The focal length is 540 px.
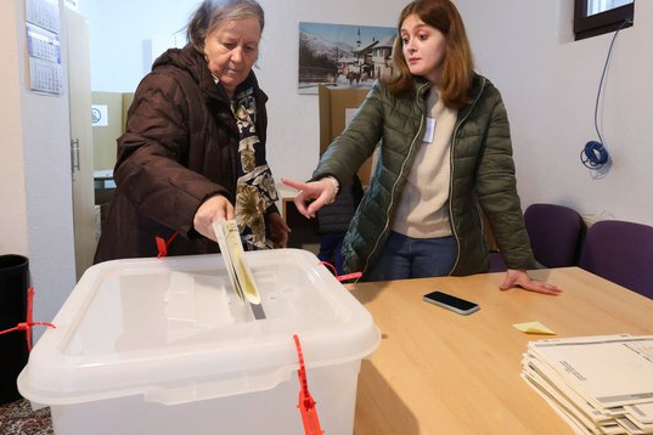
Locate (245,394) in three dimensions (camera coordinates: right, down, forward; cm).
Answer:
(-10, 21, 63)

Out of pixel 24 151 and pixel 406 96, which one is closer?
pixel 406 96

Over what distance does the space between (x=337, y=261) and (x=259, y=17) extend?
4.60 feet

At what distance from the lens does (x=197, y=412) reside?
0.61 meters

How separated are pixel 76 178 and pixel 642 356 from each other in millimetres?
3457

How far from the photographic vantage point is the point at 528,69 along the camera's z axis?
3239mm

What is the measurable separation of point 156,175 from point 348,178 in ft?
1.83

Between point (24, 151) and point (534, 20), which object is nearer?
point (24, 151)

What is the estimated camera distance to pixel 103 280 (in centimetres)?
90

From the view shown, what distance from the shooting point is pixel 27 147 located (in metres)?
2.43

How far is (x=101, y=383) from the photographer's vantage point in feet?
1.91

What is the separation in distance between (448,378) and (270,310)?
37cm

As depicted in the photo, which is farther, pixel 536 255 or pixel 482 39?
pixel 482 39

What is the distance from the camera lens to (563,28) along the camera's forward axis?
2938mm

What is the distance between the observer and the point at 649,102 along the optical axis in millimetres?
2324

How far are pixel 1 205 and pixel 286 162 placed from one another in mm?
2070

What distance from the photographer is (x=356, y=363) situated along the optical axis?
70 cm

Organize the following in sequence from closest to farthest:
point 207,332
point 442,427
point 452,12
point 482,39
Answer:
point 207,332 → point 442,427 → point 452,12 → point 482,39

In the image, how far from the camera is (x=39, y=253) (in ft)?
8.49

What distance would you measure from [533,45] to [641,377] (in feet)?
9.00

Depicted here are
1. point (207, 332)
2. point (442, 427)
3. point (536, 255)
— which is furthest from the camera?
point (536, 255)

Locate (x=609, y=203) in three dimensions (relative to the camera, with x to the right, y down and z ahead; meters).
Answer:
(1.36, -0.07, 2.58)

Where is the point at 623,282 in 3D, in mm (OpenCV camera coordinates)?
(1255, 276, 2275)
